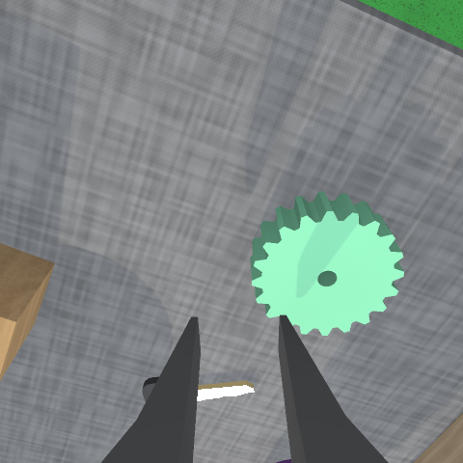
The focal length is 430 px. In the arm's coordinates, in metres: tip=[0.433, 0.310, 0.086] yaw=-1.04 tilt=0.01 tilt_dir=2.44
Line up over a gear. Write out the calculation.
Gear: at (318, 251)
Where the gripper would land: (238, 292)
Gap right in the picture ≈ 0.026 m
Gap up in the picture ≈ 0.027 m
Picture right, in the arm's axes = (cos(yaw), sin(yaw)) = (cos(-1.04), sin(-1.04)) = (0.506, -0.862)
Picture up, in the arm's axes = (-sin(yaw), cos(yaw)) = (0.862, 0.506)
Move = gap right * picture right + gap up * picture up = 0.026 * (0.506, -0.862) + 0.027 * (0.862, 0.506) = (0.036, -0.009) m
New position = tip + move = (0.433, 0.310) + (0.036, -0.009) = (0.469, 0.301) m
Length of the move = sqrt(0.036^2 + (-0.009)^2) = 0.037 m
Lined up already (within 0.02 m)? 0.037 >= 0.02, so no
